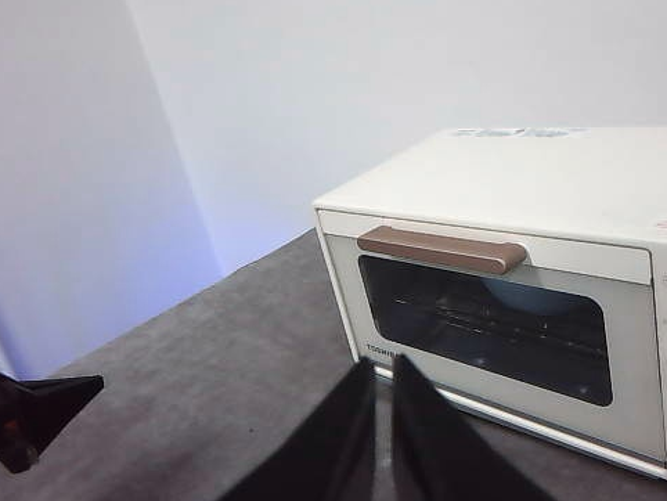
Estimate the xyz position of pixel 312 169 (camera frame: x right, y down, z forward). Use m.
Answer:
(-0.039, -0.149, 1.147)

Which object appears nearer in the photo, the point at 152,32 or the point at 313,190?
the point at 313,190

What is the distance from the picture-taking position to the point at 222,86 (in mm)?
1227

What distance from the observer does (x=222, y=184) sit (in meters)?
1.393

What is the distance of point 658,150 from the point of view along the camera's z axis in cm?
45.7

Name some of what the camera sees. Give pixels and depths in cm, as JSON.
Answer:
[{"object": "oven", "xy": [577, 298], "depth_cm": 39.5}]

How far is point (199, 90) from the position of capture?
1.285 meters

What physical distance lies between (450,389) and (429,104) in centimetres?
48.7

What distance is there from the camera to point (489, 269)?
0.399 metres

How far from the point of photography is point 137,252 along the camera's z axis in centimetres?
153.8

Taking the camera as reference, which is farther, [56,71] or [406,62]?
[56,71]

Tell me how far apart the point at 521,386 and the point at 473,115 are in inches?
18.89

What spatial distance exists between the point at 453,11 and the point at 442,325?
0.477 m

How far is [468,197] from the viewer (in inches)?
18.32

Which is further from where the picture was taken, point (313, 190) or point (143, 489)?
point (313, 190)

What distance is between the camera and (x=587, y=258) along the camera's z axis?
37.2 cm

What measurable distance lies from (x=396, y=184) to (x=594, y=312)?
204mm

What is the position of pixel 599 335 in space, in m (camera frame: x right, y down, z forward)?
(0.172, 0.055, 0.396)
